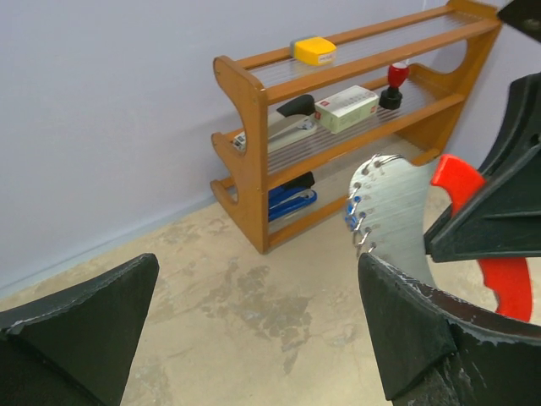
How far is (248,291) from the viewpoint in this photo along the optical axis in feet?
1.71

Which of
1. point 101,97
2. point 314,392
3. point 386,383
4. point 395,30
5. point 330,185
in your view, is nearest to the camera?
point 386,383

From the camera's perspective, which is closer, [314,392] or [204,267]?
[314,392]

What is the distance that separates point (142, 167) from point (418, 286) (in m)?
0.54

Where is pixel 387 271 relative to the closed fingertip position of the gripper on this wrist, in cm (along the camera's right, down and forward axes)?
(4.9, -0.1, -2.9)

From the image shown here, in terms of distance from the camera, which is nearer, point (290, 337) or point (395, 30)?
point (290, 337)

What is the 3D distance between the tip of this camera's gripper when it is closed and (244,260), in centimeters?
42.2

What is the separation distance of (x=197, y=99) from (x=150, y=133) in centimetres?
9.5

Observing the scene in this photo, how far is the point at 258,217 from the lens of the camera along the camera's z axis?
1.645ft

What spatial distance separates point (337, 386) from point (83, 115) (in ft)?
1.66

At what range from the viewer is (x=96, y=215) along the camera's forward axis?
55.8 cm

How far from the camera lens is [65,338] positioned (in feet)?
0.27

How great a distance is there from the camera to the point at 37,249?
0.53 m

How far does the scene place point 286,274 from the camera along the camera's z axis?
21.42 inches

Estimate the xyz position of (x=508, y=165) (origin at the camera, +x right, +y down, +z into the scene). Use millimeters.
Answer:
(130, -23, 181)

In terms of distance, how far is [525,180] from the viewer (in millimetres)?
180

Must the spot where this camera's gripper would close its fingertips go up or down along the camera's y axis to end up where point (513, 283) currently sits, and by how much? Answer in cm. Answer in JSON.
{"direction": "down", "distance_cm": 2.2}

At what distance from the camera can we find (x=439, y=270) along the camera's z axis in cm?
55.0

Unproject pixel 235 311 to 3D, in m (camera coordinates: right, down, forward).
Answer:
(-0.060, 0.160, 0.498)

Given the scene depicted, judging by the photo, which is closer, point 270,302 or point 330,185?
point 270,302

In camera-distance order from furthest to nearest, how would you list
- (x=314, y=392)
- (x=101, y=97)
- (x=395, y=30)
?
(x=395, y=30), (x=101, y=97), (x=314, y=392)

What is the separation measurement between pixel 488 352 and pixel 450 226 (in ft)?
0.47

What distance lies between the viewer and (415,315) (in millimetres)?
91

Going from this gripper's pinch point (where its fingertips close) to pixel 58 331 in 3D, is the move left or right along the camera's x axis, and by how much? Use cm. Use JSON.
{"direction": "left", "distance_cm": 4.5}

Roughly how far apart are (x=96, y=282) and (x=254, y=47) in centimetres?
52.5

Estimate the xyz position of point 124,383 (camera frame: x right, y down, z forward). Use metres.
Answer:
(-0.054, 0.063, 0.116)

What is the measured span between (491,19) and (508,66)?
119 mm
